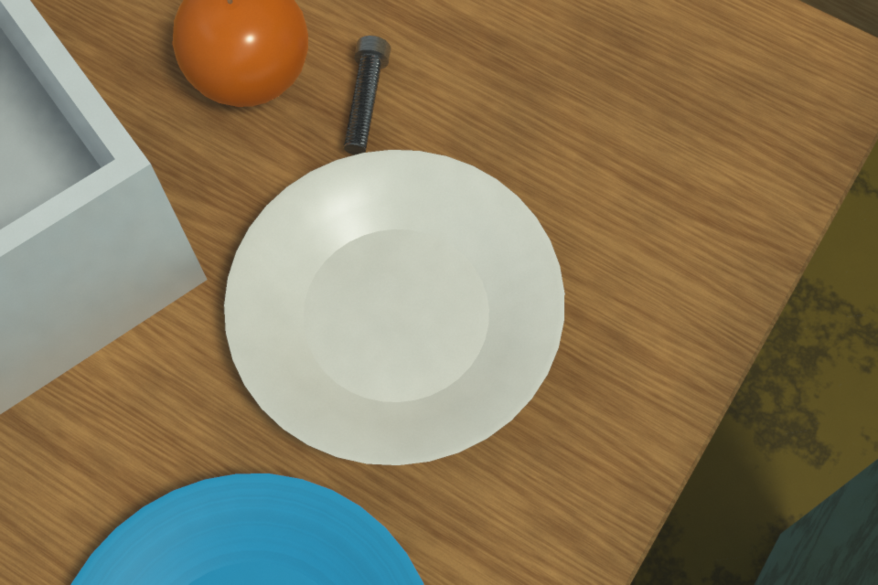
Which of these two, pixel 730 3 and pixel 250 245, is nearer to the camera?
pixel 250 245

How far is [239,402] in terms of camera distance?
1.869 ft

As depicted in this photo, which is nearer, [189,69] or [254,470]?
[254,470]

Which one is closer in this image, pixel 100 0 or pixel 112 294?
pixel 112 294

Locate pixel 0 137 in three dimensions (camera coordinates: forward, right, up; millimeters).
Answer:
(624, -231, 82)

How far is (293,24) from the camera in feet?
1.948

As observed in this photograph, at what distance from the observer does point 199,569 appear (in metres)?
0.534

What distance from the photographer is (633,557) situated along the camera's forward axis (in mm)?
539

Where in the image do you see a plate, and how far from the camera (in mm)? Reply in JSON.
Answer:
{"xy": [394, 307], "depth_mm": 583}

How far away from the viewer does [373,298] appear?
23.04 inches

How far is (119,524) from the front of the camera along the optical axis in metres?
0.548

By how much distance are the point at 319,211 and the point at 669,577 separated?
983 millimetres

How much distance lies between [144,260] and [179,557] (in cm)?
13.5

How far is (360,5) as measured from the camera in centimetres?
65.7

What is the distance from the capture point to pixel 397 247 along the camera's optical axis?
0.596 metres

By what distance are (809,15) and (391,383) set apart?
31.1cm

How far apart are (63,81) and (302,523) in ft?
0.717

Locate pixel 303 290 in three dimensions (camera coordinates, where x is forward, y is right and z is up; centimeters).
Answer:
(58.6, -6.7, 0.1)
